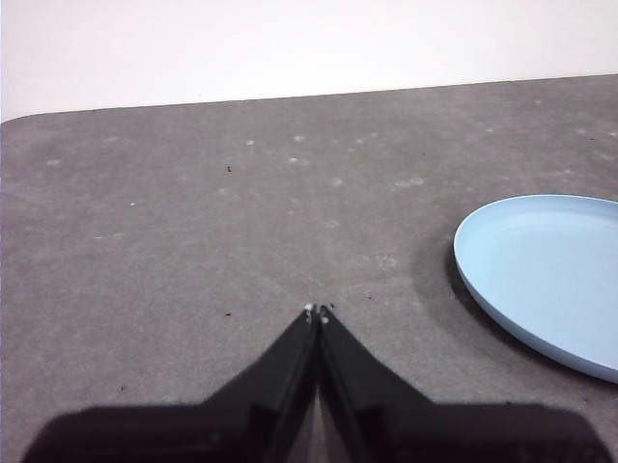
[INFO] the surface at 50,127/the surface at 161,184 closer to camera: the surface at 161,184
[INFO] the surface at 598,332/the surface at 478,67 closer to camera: the surface at 598,332
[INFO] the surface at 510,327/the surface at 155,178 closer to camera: the surface at 510,327
